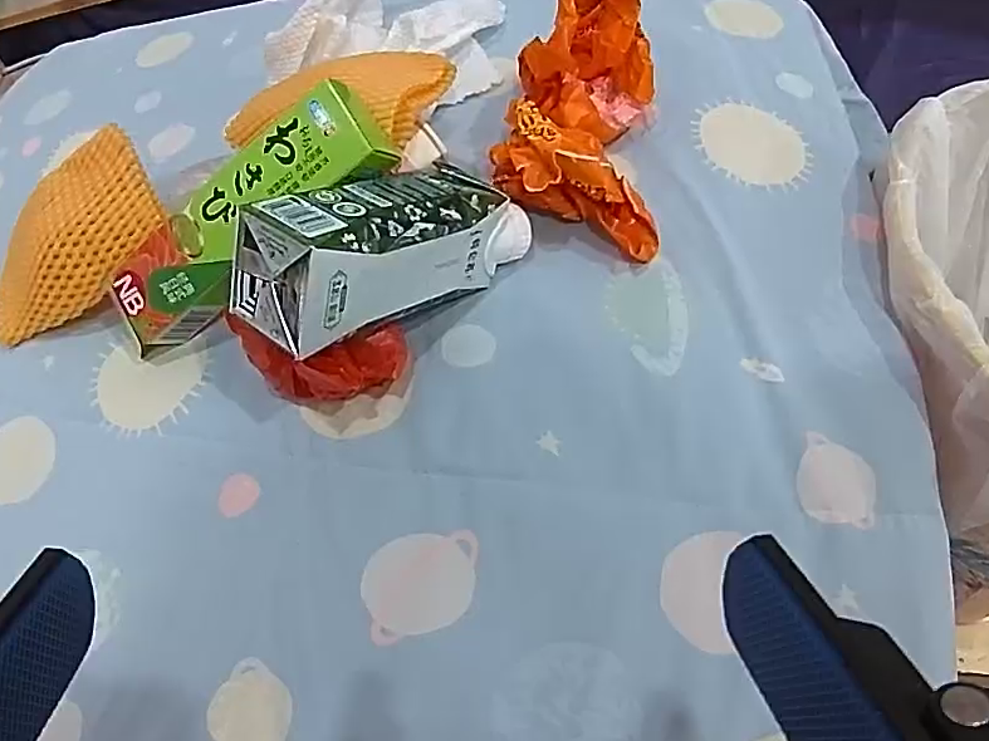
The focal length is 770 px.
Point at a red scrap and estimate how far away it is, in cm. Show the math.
Pixel: (332, 367)
Edge pixels: (246, 357), (407, 368)
Apparent size = √((407 - 246)² + (368 - 357)²) = 161 px
Actual size ≈ 6.6 cm
Distance = focal length · actual size / apparent size = 770 · 6.6 / 161 = 31.6 cm
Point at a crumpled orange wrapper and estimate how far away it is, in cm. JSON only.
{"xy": [577, 109], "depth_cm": 37.4}
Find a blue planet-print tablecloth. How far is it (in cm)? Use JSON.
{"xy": [401, 637], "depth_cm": 25.8}
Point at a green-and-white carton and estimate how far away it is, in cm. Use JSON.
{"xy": [370, 260], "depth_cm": 27.6}
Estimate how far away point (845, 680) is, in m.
0.071
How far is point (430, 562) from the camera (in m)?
0.274
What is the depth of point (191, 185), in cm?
45.3
